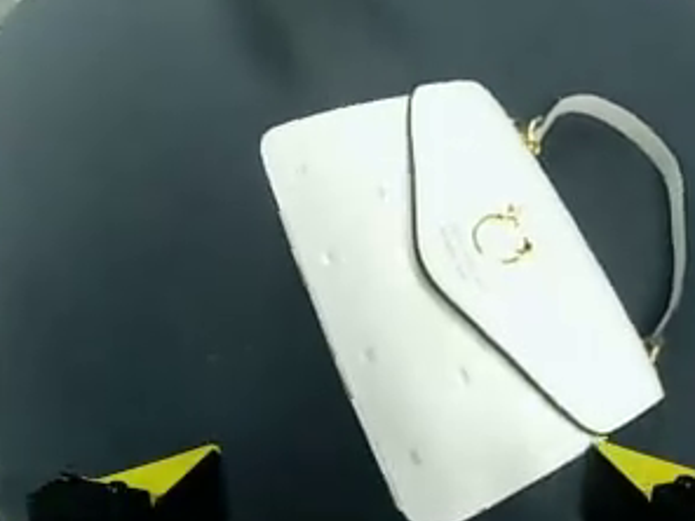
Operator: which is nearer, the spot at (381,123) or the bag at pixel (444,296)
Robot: bag at pixel (444,296)
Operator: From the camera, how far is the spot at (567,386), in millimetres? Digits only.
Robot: 182
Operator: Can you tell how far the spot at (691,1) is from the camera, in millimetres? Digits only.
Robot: 348
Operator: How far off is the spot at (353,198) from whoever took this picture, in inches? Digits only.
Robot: 8.9
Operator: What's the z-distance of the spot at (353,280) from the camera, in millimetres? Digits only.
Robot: 210
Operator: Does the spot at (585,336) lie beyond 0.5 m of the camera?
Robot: no
